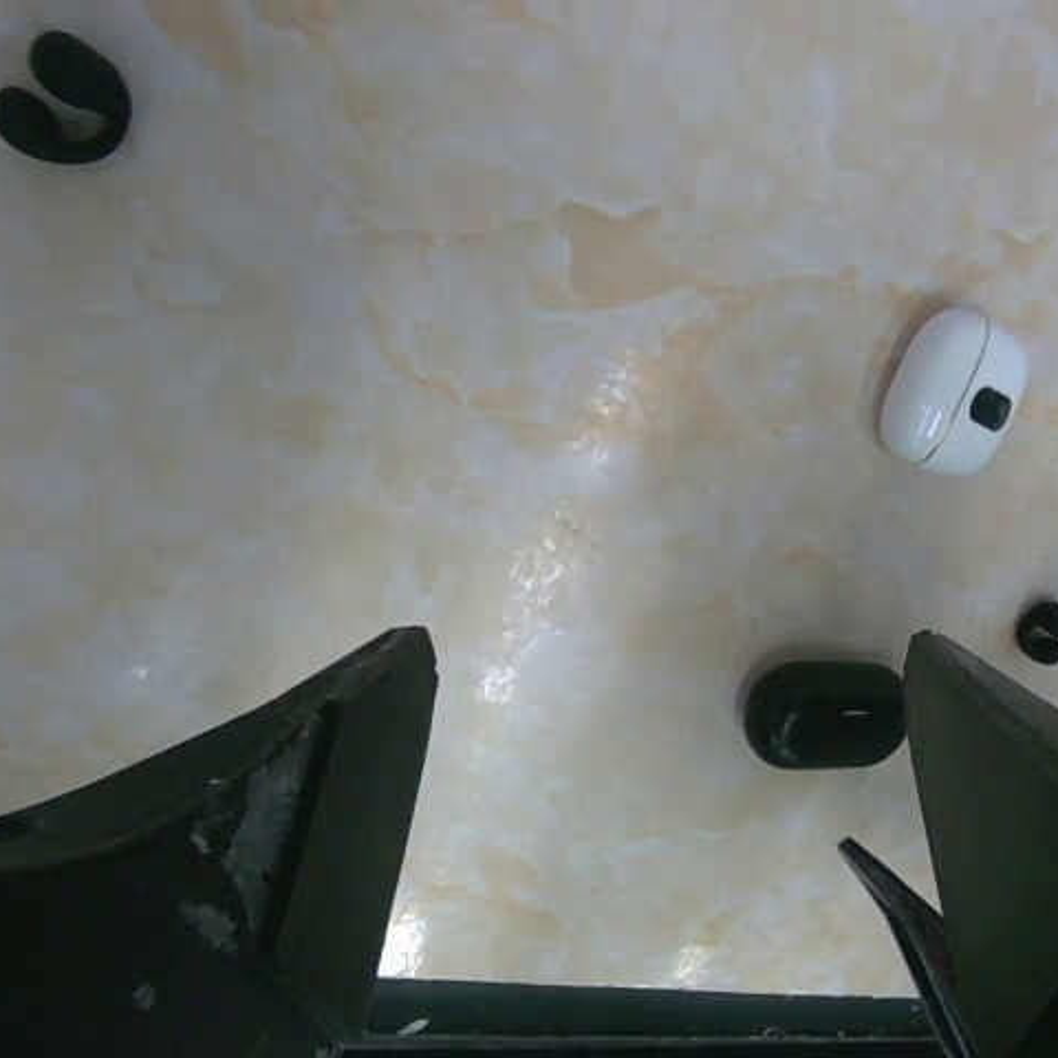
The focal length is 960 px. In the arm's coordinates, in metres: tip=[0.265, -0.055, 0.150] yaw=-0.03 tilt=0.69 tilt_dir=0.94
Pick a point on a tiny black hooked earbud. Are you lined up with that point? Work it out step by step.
Tiny black hooked earbud: at (76, 71)
Going straight down, the gripper lands at: (452, 459)
Offset right in the image: about -0.077 m
Offset up in the image: about 0.094 m
Image right, in the arm's axes = (cos(yaw), sin(yaw)) = (cos(-0.03), sin(-0.03)) = (1.000, -0.030)
Image up, in the arm's axes = (-sin(yaw), cos(yaw)) = (0.030, 1.000)
Move = offset right * image right + offset up * image up = -0.077 * (1.000, -0.030) + 0.094 * (0.030, 1.000) = (-0.074, 0.096) m
New position = tip + move = (0.265, -0.055) + (-0.074, 0.096) = (0.191, 0.041) m
Distance to move = sqrt((-0.074)^2 + 0.096^2) = 0.121 m
Lined up (within 0.02 m)? 0.121 >= 0.02, so no
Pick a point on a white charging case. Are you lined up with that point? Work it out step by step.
White charging case: at (957, 386)
Going straight down, the gripper lands at: (452, 459)
Offset right in the image: about 0.156 m
Offset up in the image: about 0.014 m
Image right, in the arm's axes = (cos(yaw), sin(yaw)) = (cos(-0.03), sin(-0.03)) = (1.000, -0.030)
Image up, in the arm's axes = (-sin(yaw), cos(yaw)) = (0.030, 1.000)
Move = offset right * image right + offset up * image up = 0.156 * (1.000, -0.030) + 0.014 * (0.030, 1.000) = (0.156, 0.009) m
New position = tip + move = (0.265, -0.055) + (0.156, 0.009) = (0.421, -0.046) m
Distance to move = sqrt(0.156^2 + 0.009^2) = 0.156 m
Lined up (within 0.02 m)? 0.156 >= 0.02, so no
